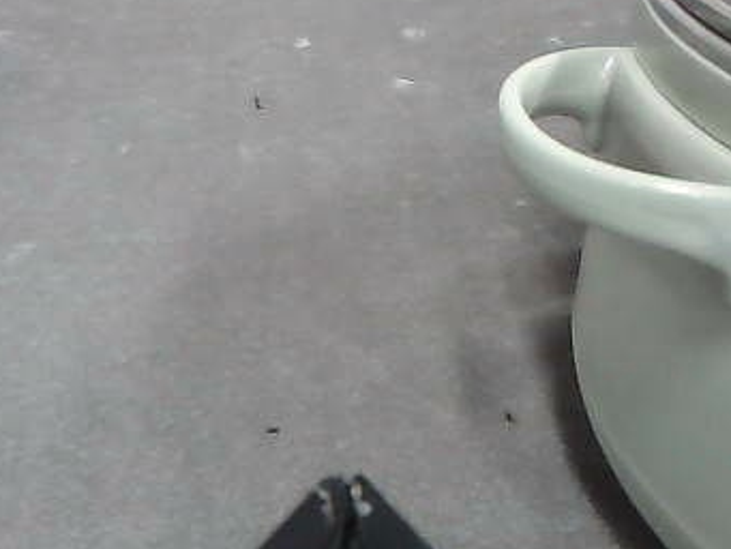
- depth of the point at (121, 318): 351 mm
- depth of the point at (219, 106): 504 mm
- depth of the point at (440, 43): 564 mm
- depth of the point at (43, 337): 342 mm
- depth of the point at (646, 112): 202 mm
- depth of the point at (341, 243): 390 mm
